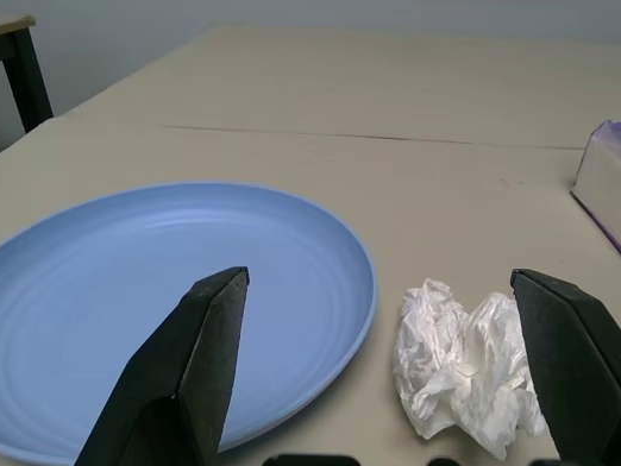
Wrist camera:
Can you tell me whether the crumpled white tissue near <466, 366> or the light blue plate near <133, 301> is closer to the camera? The crumpled white tissue, I think.
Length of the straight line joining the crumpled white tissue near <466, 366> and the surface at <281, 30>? The distance is about 89.9 cm.
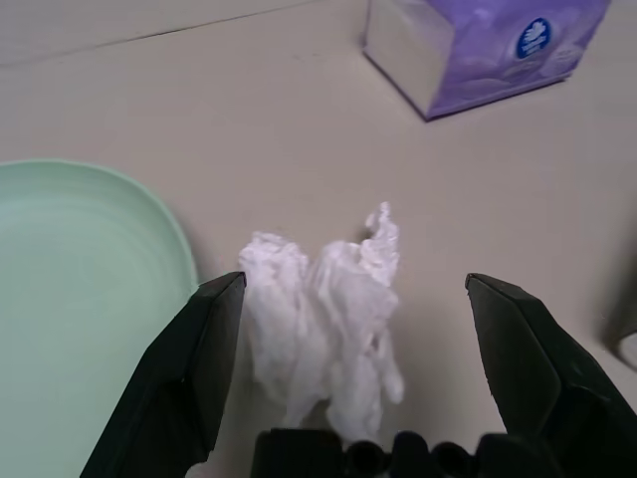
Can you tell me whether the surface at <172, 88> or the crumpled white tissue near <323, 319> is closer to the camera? The crumpled white tissue near <323, 319>, I think.
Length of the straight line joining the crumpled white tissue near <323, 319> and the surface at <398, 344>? The distance is about 4.4 cm.
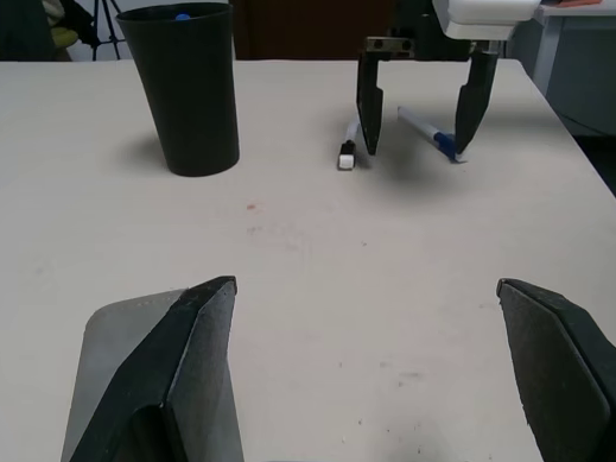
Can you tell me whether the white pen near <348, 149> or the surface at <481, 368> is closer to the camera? The surface at <481, 368>, I think.
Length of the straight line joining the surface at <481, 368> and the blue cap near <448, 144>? The distance is about 21.8 cm.
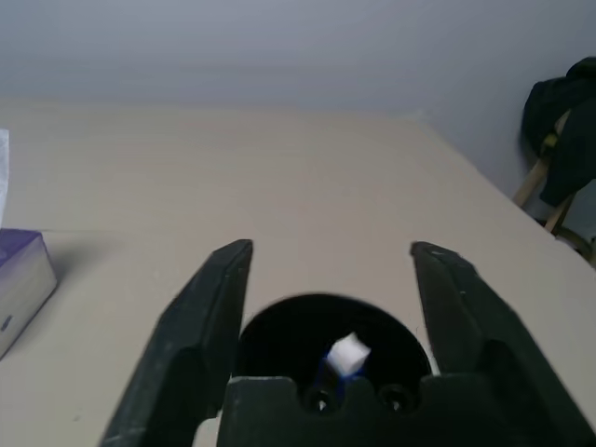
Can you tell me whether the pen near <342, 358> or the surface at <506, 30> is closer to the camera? The pen near <342, 358>, I think.
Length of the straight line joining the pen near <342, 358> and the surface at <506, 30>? The distance is about 145.6 cm.
